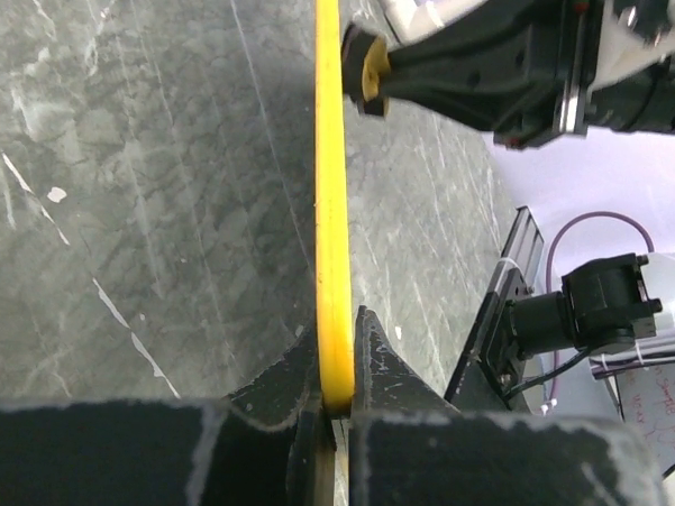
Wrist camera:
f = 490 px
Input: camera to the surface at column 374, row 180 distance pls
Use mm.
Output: 412mm
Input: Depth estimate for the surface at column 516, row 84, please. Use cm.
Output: 20.4cm
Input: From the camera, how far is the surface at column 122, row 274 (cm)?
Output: 21.7cm
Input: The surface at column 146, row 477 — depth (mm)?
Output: 32mm
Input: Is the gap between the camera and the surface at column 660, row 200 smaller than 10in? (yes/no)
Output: no
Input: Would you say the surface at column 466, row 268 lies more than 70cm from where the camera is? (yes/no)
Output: no
